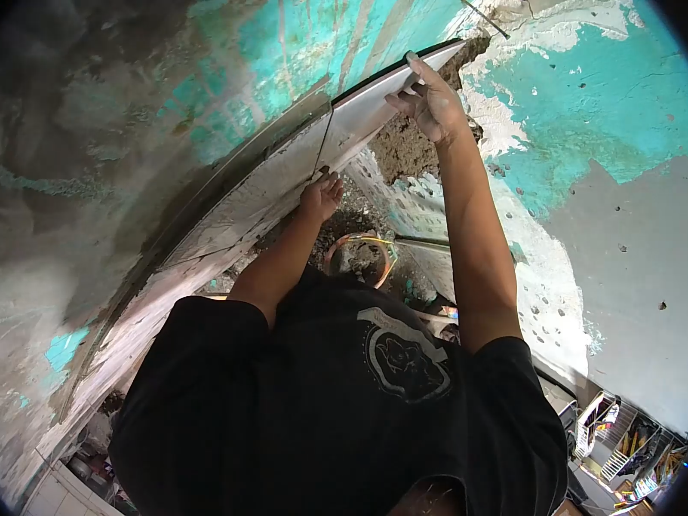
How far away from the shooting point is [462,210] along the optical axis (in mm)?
294

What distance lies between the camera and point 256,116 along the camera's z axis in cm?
16.4

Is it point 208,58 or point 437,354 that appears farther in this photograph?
point 437,354

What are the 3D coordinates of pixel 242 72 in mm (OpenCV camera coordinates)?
(-50, -95, 103)

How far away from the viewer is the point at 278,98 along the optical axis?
0.531ft

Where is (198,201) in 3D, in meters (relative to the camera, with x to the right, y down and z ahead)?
(-0.136, -0.053, 0.219)

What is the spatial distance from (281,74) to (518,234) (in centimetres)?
56.7

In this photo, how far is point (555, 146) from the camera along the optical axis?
0.268 meters

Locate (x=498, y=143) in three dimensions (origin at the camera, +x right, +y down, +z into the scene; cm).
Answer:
(27.1, -19.9, 37.6)

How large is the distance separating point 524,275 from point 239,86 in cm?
71.6

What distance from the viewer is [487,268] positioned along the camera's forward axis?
284 mm

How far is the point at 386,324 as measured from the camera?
30.0 cm

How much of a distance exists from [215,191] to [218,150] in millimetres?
74

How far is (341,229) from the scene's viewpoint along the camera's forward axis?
1321mm

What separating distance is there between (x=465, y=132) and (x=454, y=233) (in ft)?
0.419

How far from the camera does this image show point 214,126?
133 millimetres

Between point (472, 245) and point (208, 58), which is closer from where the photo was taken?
point (208, 58)

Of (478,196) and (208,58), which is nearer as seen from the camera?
(208,58)

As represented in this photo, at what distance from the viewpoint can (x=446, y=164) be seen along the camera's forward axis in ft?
0.969

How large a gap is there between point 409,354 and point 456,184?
0.203 m

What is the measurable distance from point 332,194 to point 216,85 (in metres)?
0.513
